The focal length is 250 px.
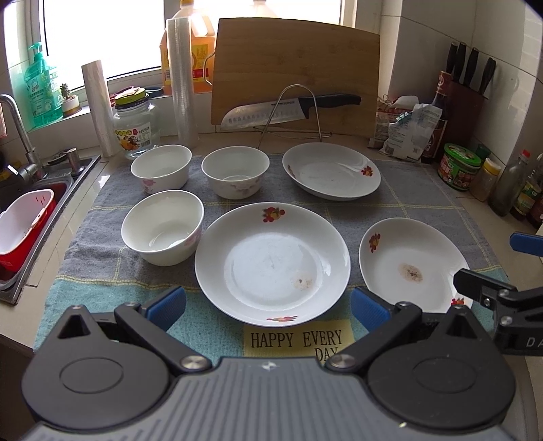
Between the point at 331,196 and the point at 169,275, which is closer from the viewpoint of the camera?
the point at 169,275

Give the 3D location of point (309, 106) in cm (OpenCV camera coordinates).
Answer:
(8.3, -24.6, 46.8)

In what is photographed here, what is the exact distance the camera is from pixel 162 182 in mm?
374

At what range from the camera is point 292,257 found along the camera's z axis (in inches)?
12.78

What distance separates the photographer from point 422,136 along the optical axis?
1.604 feet

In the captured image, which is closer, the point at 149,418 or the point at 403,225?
the point at 149,418

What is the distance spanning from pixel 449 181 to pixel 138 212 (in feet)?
2.07

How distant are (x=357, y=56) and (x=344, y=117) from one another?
14.7cm

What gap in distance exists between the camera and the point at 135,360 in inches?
2.11

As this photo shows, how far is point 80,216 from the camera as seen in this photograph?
37.4 centimetres

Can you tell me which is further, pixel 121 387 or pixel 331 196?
pixel 331 196

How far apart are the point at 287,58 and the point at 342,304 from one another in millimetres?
471

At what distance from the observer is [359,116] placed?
1.583 ft

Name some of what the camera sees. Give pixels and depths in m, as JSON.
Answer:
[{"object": "dish towel", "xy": [407, 200], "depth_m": 0.429}]

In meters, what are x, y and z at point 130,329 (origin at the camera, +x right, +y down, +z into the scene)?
(-0.048, 0.036, 0.074)

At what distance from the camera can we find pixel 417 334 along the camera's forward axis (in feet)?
0.27

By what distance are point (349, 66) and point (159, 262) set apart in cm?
51.3

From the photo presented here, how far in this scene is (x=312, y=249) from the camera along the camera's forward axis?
33.1 cm
